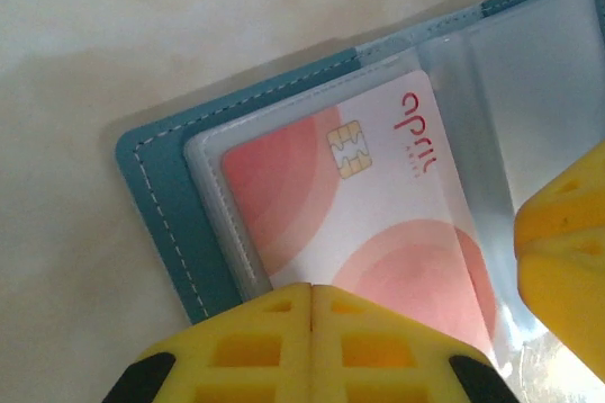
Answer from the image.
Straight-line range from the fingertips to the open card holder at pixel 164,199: 4 centimeters.
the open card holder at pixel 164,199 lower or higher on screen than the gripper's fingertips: Higher.
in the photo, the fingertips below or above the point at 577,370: Above.
